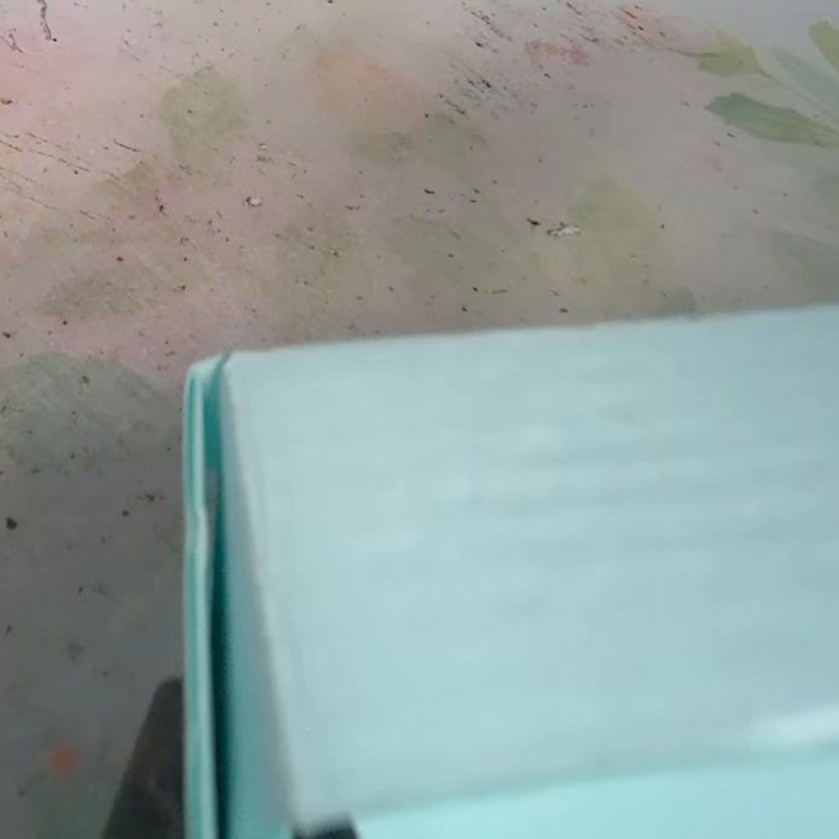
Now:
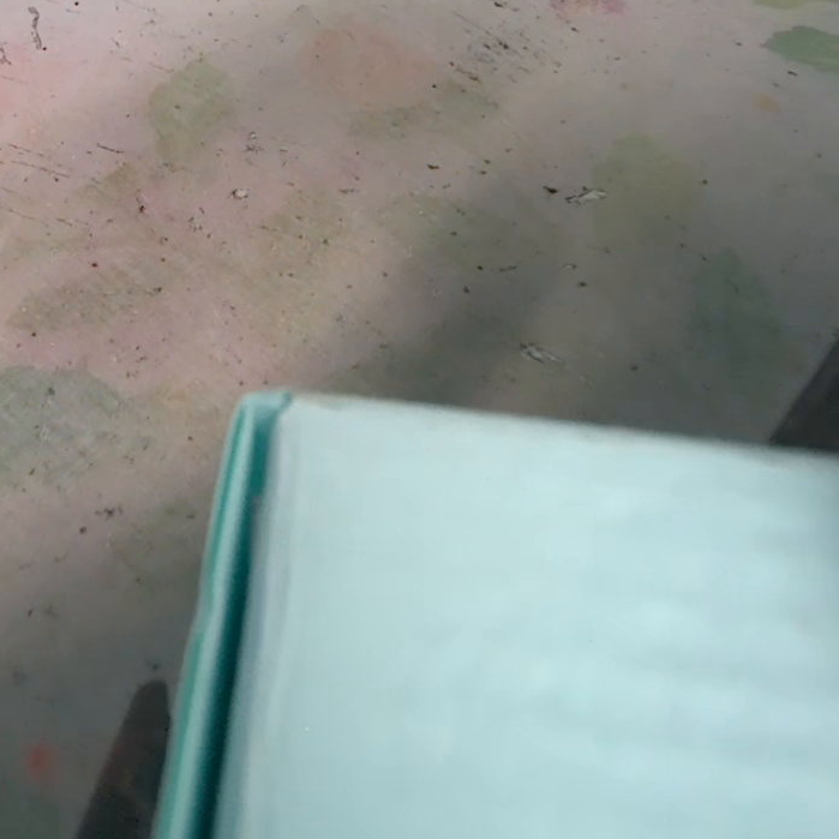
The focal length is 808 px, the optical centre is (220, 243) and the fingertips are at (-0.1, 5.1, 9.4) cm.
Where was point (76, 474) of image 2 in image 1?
[115, 460]
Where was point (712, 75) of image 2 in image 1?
[665, 130]
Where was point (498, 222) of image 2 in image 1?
[489, 248]
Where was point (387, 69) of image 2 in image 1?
[382, 94]
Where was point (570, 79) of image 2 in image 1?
[545, 121]
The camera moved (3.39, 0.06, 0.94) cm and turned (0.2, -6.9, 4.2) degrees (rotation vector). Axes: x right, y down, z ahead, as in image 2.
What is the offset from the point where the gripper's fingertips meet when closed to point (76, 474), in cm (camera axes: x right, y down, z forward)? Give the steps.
Same point in image 1: (115, 460)
Lens distortion: small
Without the rotation = (115, 460) rotated by (-0.2, 6.9, -4.2) degrees = (229, 465)
Shift in x = 229 - 76 = 153 px
Pixels from centre = 229 - 220 = 9 px
Depth = (focal length * move right - pixels from centre * move ahead) / shift = (808 * 3.39 - 9 * 0.94) / 153 = (2739.12 - 8.46) / 153 = 2730.66 / 153 = 17.8 cm
Right of the camera ~ -3.2 cm
Down from the camera ~ 4.7 cm
From the fingertips = (right, down, depth) - fingertips = (-3.2, 4.7, 17.8) - (-0.1, 5.1, 9.4) = (-3.1, -0.4, 8.4) cm
Between the fingers? no
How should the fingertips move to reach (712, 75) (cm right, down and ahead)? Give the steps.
Same point in image 1: (665, 130)
Lens distortion: small
Without the rotation = (665, 130) rotated by (-0.2, 6.9, -4.2) degrees = (791, 86)
Shift in x = 791 - 712 = 79 px
Pixels from centre = 791 - 220 = 571 px
Depth = (focal length * move right - pixels from centre * move ahead) / shift = (808 * 3.39 - 571 * 0.94) / 79 = (2739.12 - 536.74) / 79 = 2202.38 / 79 = 27.9 cm
Right of the camera ~ 17.1 cm
Down from the camera ~ -5.4 cm
From the fingertips = (right, down, depth) - fingertips = (17.1, -5.4, 27.9) - (-0.1, 5.1, 9.4) = (17.2, -10.5, 18.5) cm
Between the fingers? no
